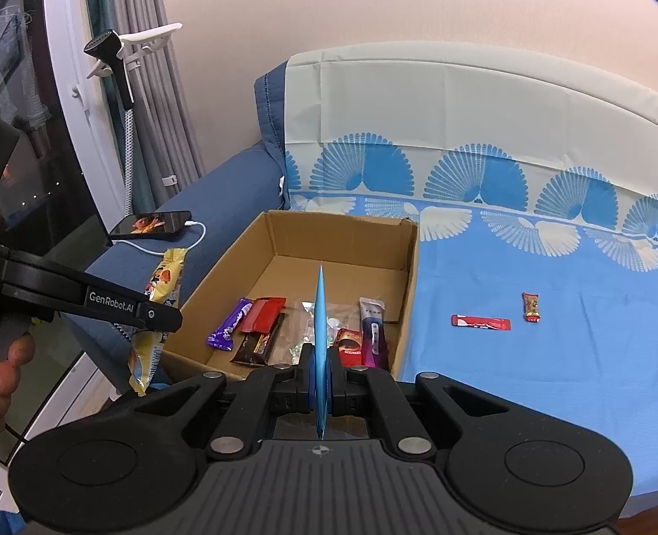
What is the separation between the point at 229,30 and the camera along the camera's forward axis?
792 mm

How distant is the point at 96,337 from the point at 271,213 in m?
0.37

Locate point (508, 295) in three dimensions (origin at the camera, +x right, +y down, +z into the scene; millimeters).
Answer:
(324, 47, 510)

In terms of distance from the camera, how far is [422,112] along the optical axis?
66.8cm

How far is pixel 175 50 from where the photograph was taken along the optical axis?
34.26 inches

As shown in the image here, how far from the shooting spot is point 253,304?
0.50 m

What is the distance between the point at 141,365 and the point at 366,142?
703 mm

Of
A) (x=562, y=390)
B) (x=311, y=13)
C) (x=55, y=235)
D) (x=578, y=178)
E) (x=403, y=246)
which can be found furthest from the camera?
(x=55, y=235)

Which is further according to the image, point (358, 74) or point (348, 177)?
point (348, 177)

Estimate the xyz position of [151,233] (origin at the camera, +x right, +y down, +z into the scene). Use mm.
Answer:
(-300, -60, 479)

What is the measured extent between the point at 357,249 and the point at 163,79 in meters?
0.94

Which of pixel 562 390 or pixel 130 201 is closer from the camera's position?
pixel 562 390

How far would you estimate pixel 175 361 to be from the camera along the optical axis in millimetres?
322

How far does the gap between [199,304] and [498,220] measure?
26.29 inches

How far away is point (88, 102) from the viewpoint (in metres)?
0.79

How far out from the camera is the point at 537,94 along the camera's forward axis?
54.9 cm

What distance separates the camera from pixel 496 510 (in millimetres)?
34
